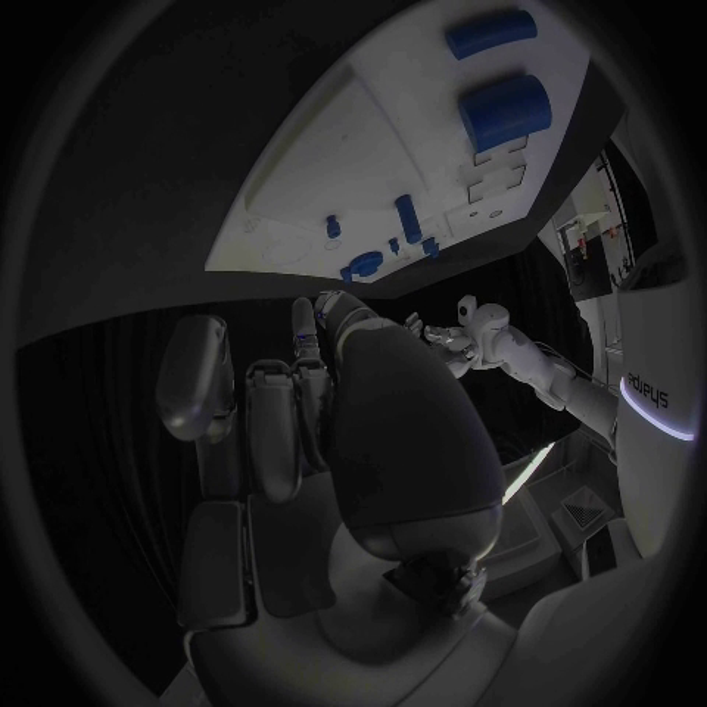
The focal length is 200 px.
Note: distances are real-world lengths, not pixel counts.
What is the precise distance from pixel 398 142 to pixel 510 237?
49.2cm

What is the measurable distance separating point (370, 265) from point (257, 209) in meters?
0.23

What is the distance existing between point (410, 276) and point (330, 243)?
1.272 ft

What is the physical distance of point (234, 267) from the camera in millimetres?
202

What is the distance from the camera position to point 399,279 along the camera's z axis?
560 millimetres

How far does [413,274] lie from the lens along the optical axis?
1.788 ft

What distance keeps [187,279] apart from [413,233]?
25.3 centimetres

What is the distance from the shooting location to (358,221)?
185mm

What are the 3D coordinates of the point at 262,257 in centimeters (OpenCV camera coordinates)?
(-10.0, -9.0, 20.9)

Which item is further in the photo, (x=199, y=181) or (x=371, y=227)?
(x=371, y=227)

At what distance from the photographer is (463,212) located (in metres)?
0.22

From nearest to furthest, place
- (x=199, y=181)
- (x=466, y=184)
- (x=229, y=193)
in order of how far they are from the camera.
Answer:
(x=199, y=181), (x=229, y=193), (x=466, y=184)

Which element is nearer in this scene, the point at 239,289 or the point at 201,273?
the point at 201,273

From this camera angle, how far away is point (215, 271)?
7.98 inches

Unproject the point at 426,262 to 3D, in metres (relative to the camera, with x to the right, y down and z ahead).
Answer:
(0.194, -0.181, 0.454)

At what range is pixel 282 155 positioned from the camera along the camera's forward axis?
8.9 centimetres

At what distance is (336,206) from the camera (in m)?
0.15

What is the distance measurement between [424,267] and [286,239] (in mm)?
413

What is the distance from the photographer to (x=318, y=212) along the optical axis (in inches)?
5.87

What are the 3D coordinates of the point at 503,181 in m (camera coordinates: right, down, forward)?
(0.159, -0.141, 0.137)

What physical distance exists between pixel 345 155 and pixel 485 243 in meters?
0.47

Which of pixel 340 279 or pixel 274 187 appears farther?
pixel 340 279

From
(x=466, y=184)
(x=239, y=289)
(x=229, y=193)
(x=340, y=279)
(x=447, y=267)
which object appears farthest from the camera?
(x=447, y=267)
